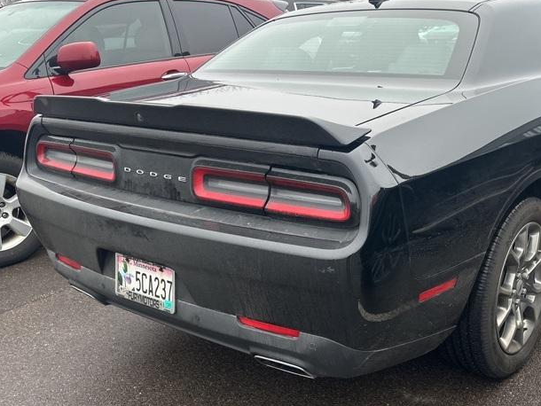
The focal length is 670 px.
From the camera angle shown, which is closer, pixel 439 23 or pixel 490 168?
pixel 490 168

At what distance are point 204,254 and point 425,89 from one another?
3.61 ft

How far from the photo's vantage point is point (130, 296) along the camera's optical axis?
264cm

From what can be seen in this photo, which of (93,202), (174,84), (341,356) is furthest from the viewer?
(174,84)

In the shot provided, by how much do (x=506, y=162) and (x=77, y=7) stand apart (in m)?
3.62

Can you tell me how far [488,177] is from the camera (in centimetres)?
239

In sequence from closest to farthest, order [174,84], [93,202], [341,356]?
[341,356] < [93,202] < [174,84]

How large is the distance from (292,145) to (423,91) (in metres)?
0.77

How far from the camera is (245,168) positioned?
2.24 metres

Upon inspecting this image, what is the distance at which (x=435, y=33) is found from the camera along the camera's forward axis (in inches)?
118

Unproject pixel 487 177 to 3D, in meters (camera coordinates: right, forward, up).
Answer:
(0.78, 2.38, 0.09)

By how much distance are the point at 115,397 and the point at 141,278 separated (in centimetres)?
65

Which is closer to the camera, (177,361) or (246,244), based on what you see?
(246,244)

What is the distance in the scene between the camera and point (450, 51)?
2860mm

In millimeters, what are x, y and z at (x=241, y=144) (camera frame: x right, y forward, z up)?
(-91, 2238, 191)

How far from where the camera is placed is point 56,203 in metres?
2.86

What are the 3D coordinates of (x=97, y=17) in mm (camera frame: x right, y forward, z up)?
(-1232, 5105, 1327)

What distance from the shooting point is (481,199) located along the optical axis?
93.0 inches

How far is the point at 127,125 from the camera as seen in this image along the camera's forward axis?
104 inches

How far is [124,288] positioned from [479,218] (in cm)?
138

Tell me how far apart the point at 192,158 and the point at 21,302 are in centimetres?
208

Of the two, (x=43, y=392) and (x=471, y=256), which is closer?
(x=471, y=256)

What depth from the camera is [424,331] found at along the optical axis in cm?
229
